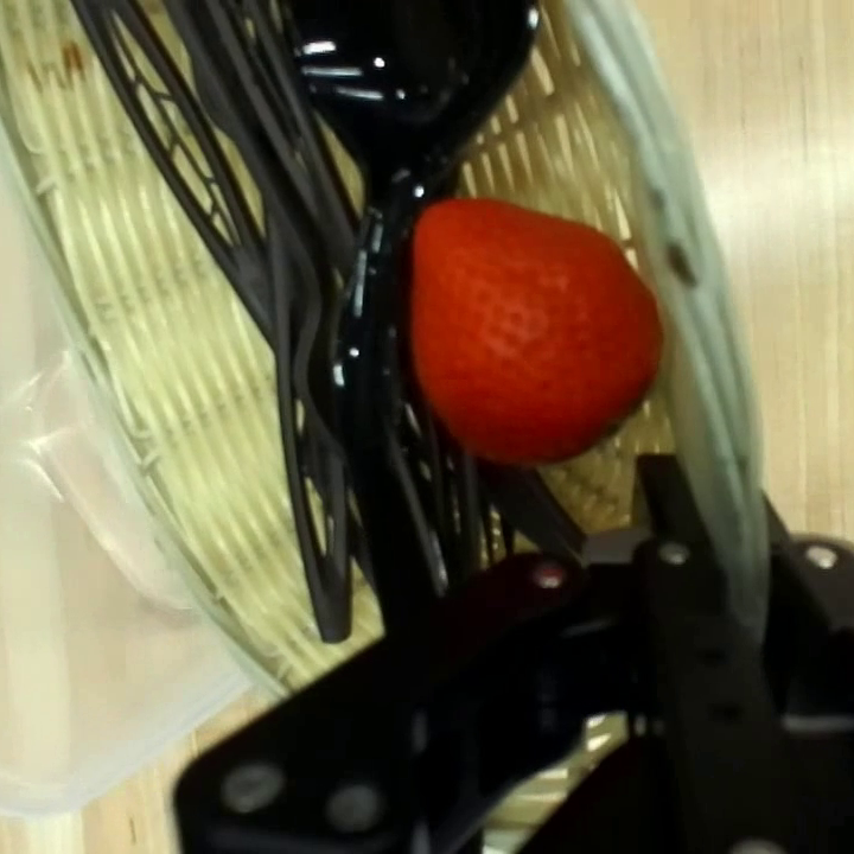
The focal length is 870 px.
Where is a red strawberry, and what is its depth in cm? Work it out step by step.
Pixel: (531, 332)
Edges: (536, 210), (536, 465)
Size in pixels = 465 - 210 = 255 px
Actual size ≈ 4.7 cm
Depth = focal length · actual size / size in pixels = 870 · 4.7 / 255 = 16.0 cm
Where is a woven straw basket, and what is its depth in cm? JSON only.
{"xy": [141, 320], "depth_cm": 21.2}
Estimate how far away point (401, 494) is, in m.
0.175
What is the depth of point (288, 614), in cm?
21.4
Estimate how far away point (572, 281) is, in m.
0.152
